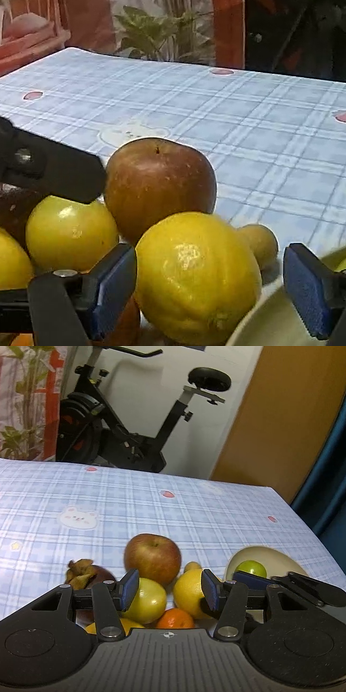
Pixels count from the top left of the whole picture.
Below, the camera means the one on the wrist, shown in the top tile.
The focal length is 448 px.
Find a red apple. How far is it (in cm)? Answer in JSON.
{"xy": [158, 184], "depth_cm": 21.4}
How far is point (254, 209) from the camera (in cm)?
27.1
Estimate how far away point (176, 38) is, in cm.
113.4
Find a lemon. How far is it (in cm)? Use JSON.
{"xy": [197, 279], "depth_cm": 16.0}
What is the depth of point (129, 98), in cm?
45.2
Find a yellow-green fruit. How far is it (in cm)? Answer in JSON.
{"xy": [70, 232], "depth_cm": 18.5}
